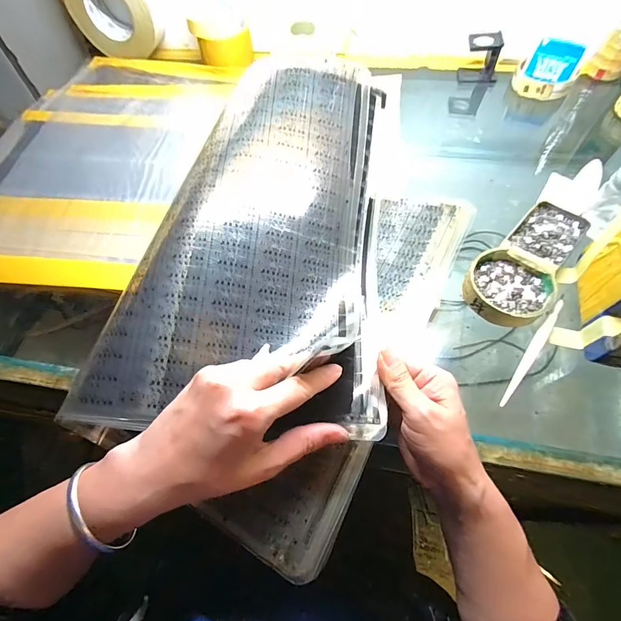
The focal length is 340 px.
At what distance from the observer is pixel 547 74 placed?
1.805 ft

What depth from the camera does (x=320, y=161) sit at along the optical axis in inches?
13.78

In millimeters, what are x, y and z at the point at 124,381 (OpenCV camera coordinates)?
(-144, 55, 253)

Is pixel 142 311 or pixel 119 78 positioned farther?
pixel 119 78

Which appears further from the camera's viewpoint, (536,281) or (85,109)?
(85,109)

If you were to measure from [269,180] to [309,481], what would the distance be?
0.867ft

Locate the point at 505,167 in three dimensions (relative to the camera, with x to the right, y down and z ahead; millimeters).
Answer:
(397, -287, 755)

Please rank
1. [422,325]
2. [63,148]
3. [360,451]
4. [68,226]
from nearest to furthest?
1. [360,451]
2. [422,325]
3. [68,226]
4. [63,148]

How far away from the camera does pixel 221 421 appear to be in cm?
18.7

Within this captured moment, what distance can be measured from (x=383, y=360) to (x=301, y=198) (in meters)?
0.174

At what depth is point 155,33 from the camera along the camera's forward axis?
0.645 metres

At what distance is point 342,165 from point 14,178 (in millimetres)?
466

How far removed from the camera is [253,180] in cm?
32.6

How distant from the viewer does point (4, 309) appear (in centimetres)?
54.0

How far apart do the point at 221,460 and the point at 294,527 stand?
86mm

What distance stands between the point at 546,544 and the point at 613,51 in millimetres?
1177

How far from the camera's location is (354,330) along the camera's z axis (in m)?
0.299

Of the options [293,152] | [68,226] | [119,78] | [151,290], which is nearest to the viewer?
[151,290]

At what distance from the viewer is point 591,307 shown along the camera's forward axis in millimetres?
343

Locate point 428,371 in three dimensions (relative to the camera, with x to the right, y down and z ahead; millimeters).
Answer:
(89, 48, 263)

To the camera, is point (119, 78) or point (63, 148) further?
point (119, 78)

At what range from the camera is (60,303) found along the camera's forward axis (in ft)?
1.888

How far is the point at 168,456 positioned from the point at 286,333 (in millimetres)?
143
